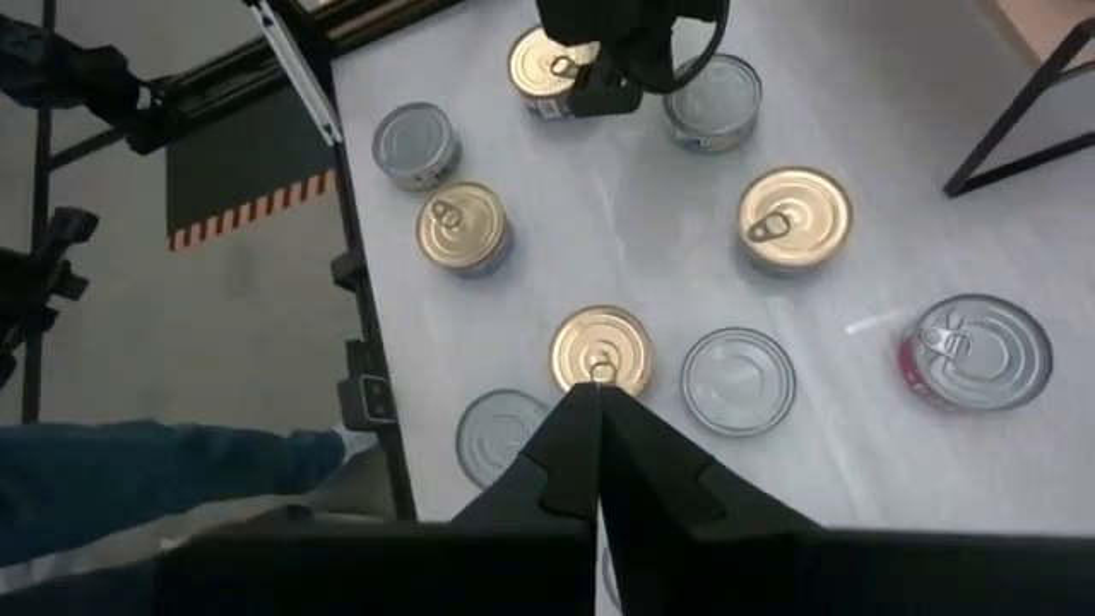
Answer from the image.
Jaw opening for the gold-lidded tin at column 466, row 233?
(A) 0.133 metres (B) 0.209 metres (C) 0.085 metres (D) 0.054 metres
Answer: (C)
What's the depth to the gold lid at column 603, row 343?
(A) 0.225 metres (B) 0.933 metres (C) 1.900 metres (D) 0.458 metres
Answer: (D)
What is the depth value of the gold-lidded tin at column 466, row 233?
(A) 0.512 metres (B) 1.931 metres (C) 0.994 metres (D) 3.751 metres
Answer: (A)
